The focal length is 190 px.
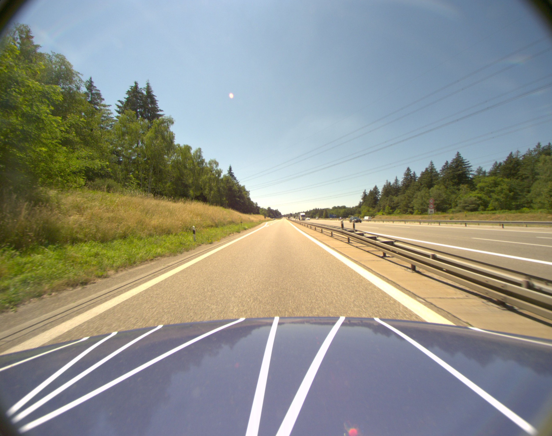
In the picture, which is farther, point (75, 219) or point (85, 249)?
point (75, 219)

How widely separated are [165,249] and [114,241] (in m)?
1.84

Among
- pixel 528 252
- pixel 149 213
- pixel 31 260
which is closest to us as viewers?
pixel 31 260

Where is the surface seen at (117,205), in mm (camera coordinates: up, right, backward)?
(842, -8853, -10779)

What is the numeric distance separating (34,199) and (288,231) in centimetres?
1913

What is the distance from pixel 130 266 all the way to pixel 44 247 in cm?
209

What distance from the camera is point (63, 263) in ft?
17.2

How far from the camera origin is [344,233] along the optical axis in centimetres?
1072

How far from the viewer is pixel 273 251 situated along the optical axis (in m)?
9.68

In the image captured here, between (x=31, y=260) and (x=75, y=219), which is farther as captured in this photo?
(x=75, y=219)

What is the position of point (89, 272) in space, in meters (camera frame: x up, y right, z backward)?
(-1.44, -5.17, -5.33)

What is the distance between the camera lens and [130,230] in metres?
8.78

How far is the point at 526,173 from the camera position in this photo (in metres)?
79.8

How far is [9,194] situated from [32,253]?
3391 millimetres

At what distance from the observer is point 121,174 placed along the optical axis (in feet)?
90.7

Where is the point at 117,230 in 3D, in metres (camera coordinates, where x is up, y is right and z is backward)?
(-0.45, -6.87, -8.36)

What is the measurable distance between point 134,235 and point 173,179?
30.2 metres

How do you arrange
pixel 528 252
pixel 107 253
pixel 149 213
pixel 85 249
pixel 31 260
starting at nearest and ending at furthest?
1. pixel 31 260
2. pixel 85 249
3. pixel 107 253
4. pixel 528 252
5. pixel 149 213

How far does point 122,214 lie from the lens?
976 cm

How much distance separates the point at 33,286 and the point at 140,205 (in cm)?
902

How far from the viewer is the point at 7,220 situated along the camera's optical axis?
5492 mm

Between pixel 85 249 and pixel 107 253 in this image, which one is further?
pixel 107 253

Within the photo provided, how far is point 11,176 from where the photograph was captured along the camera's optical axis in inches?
275
